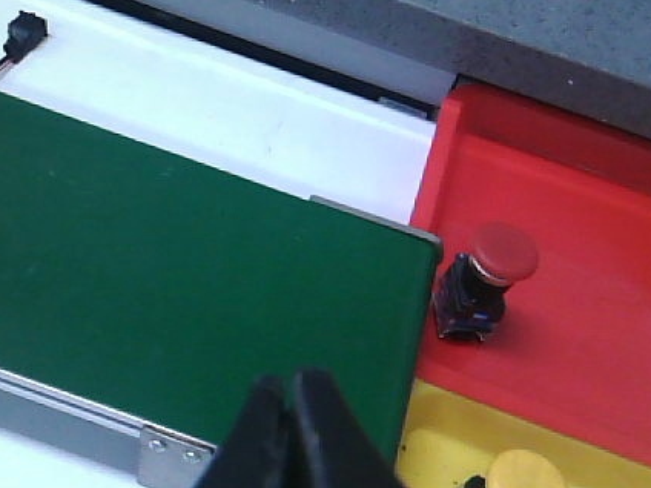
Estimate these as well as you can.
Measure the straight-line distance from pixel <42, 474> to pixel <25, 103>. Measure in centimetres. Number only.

19.8

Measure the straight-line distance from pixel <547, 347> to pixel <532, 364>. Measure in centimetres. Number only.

1.9

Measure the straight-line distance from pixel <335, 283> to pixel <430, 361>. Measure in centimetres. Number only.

9.6

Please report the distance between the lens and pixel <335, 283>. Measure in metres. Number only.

0.390

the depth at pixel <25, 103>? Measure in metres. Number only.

0.411

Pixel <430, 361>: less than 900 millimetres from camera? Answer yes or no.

yes

